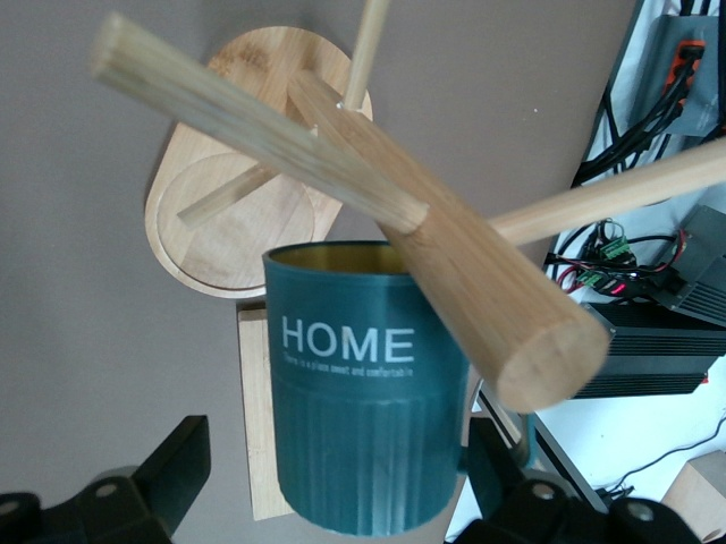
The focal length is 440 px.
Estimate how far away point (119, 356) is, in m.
0.391
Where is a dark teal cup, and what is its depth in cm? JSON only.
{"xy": [365, 436], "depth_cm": 14.1}
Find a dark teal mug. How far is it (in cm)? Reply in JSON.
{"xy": [365, 384], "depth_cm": 13.7}
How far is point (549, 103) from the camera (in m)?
0.376
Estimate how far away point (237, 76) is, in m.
0.289
